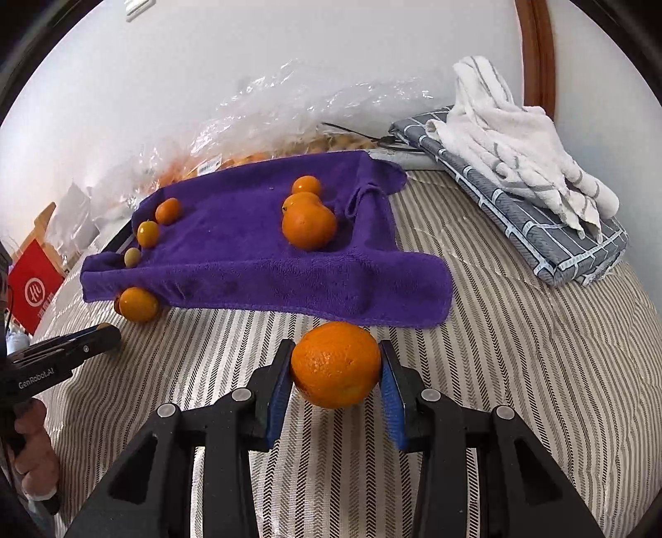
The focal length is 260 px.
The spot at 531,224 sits 6.0 inches from the camera.
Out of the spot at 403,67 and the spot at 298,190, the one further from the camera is the spot at 403,67.
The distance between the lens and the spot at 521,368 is 4.4 inches.
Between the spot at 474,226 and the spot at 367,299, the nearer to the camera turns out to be the spot at 367,299.
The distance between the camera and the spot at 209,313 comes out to 6.9 inches.
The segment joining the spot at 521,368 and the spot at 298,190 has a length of 9.5 inches.
